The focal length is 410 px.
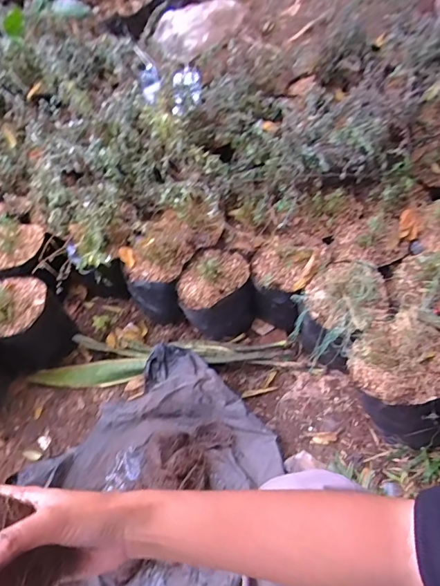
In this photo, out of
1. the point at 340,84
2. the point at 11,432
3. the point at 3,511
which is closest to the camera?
the point at 3,511

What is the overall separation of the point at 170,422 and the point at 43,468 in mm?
257

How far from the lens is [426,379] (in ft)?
1.997

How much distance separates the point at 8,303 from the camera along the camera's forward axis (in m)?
0.825

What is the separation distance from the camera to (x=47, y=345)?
3.029 feet

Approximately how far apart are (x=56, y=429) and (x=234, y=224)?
0.581 meters

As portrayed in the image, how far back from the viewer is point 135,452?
80.9 centimetres

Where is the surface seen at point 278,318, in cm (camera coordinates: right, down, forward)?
(12.1, 5.2, 85.0)

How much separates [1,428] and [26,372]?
0.122 metres

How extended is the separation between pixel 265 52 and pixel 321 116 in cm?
75.8

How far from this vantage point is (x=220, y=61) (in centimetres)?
94.3

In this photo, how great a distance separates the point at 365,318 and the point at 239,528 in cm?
46.9

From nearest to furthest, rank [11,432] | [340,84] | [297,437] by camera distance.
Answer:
[297,437]
[11,432]
[340,84]

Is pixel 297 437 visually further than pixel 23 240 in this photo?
No

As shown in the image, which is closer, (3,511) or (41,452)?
(3,511)

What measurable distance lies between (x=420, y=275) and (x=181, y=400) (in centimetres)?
49.7

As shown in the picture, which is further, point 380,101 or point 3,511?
point 380,101

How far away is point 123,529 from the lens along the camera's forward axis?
0.297 m

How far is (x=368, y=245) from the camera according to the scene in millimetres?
787

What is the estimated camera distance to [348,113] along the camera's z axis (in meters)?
0.899

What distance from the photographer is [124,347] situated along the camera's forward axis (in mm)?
910

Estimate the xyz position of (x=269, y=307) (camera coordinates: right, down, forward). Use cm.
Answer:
(10.1, 3.0, 83.6)

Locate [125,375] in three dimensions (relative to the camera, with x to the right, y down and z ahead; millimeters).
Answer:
(-209, 183, 908)
